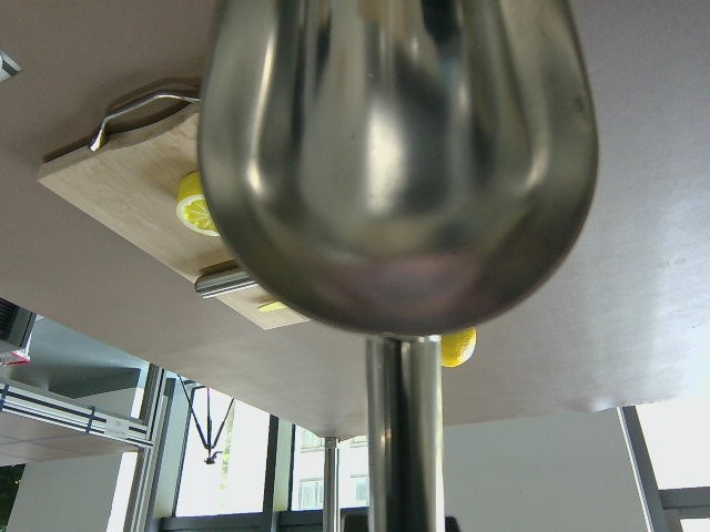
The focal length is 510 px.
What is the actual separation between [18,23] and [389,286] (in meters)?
0.328

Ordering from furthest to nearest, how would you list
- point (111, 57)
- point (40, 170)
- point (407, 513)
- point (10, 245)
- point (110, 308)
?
point (110, 308) > point (10, 245) > point (40, 170) > point (111, 57) > point (407, 513)

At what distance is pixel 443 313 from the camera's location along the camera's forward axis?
113 millimetres

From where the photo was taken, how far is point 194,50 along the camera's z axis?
12.87 inches

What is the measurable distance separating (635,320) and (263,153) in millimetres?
709

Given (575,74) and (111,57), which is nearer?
(575,74)

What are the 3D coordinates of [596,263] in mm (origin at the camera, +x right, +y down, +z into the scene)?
(262, -1, 561)

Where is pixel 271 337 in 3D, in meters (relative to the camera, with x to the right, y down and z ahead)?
(-0.121, 0.104, 0.728)

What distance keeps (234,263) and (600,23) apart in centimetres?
36.9

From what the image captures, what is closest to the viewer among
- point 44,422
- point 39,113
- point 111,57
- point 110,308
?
point 111,57

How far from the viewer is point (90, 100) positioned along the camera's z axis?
1.180 ft

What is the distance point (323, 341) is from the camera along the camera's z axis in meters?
0.742

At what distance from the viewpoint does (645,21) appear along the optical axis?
313 mm

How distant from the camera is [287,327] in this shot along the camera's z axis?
0.699 metres

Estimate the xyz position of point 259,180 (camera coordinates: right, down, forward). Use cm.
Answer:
(-2.2, -1.9, 11.8)

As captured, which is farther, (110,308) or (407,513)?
(110,308)

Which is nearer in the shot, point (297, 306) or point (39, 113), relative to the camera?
point (297, 306)

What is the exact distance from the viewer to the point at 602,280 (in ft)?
1.957

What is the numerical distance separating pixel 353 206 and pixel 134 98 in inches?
12.32

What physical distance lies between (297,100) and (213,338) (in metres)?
0.661

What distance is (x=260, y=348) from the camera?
2.506ft

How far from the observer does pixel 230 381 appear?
89.4 cm
